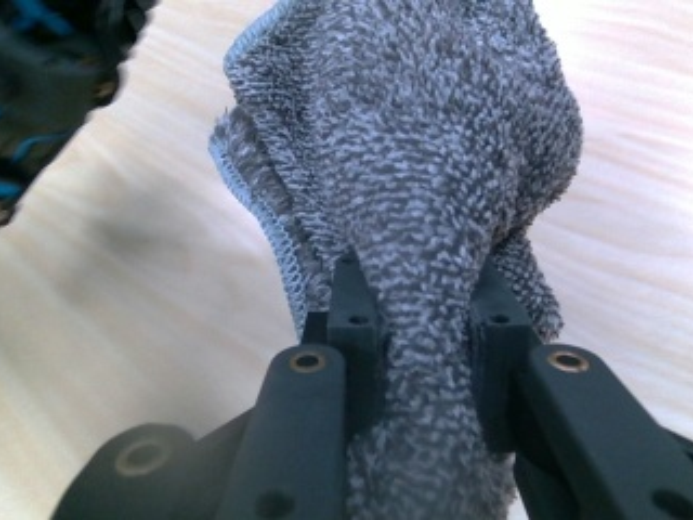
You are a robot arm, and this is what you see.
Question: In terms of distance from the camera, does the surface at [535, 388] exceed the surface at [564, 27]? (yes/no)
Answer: No.

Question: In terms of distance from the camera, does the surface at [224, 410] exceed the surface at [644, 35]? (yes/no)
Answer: No.

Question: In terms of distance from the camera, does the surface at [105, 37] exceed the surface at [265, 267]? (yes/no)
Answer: No.

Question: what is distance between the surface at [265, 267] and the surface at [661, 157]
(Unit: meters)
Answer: ~0.204 metres.

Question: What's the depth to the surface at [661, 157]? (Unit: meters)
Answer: ~0.225 metres.

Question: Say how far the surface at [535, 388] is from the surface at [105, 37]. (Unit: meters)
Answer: ~0.150 metres.

